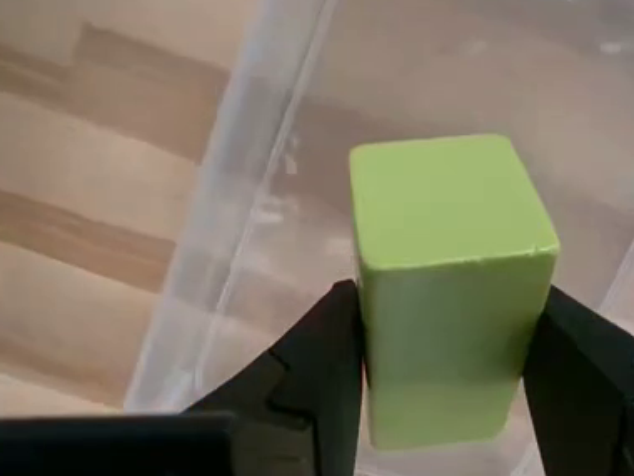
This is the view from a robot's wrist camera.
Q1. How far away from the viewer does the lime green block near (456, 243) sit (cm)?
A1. ~7.9 cm

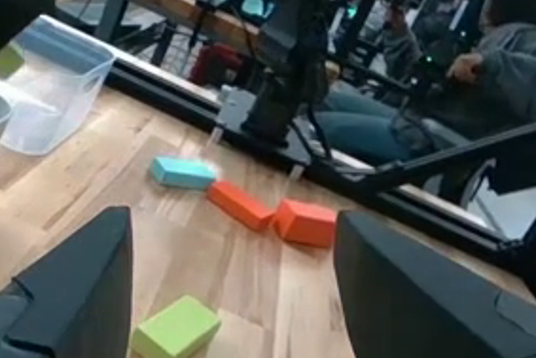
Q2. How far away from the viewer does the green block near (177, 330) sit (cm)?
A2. ~35.9 cm

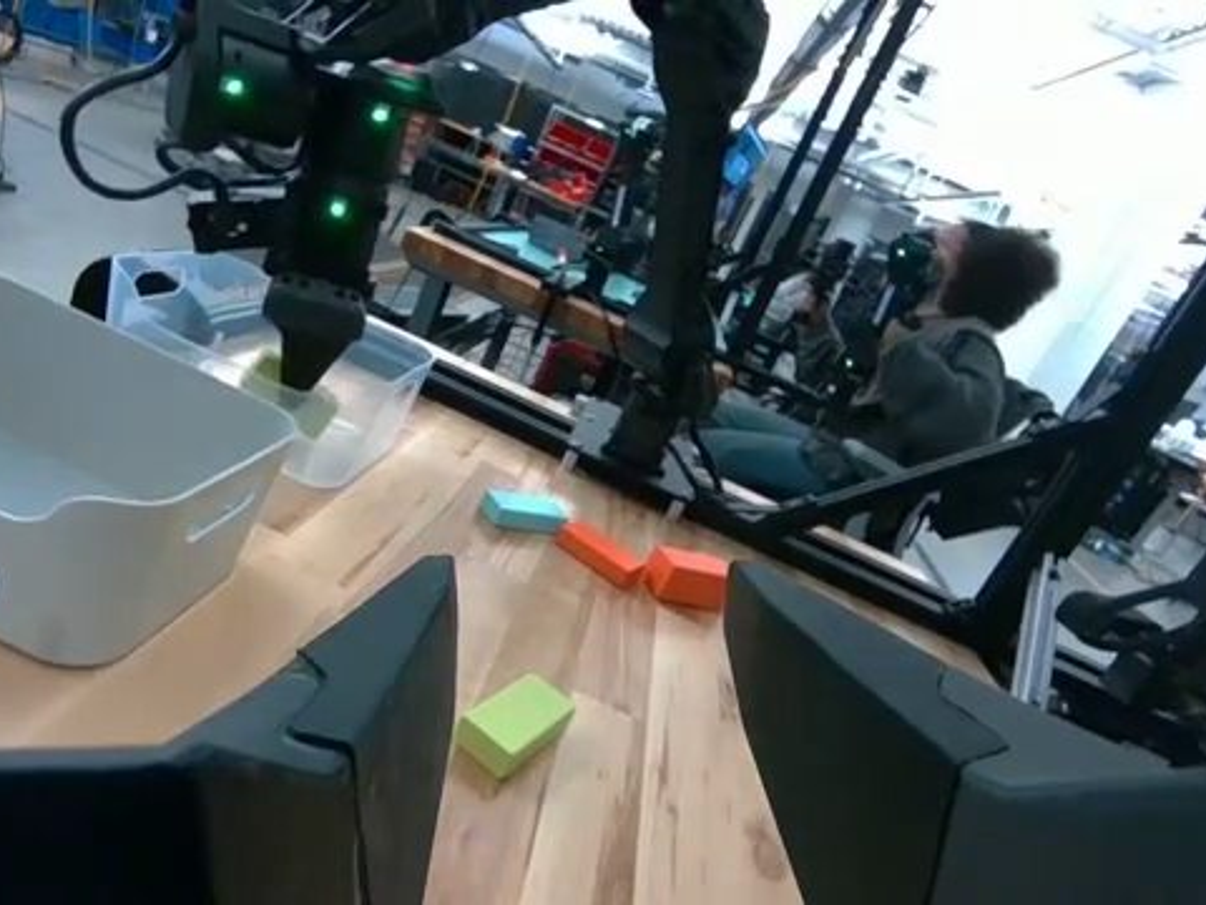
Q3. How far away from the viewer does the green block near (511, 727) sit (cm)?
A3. ~35.2 cm

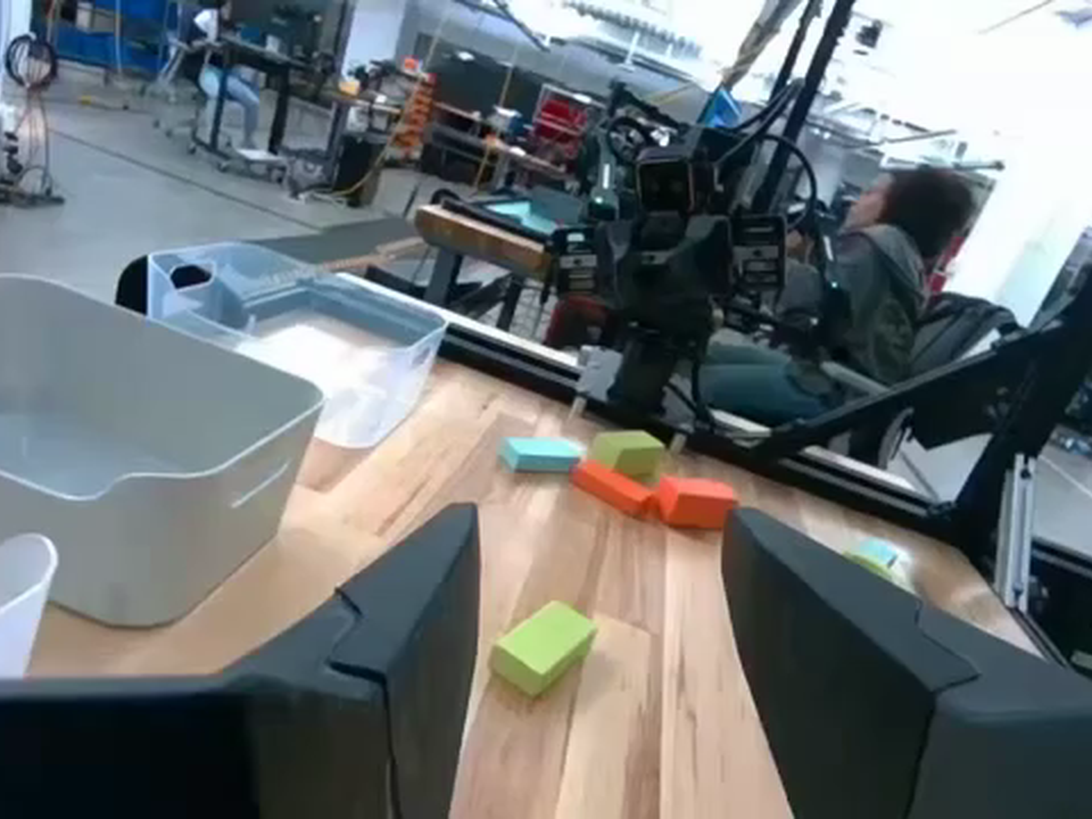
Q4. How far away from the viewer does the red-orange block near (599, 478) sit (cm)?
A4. ~57.7 cm

